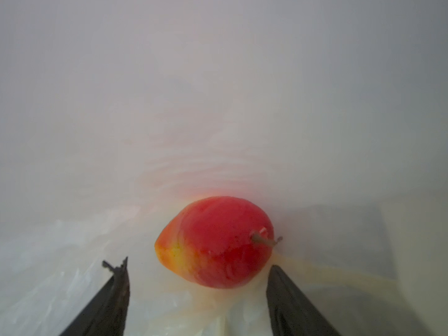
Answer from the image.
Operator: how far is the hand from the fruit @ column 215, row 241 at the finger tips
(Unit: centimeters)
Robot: 1.7cm.
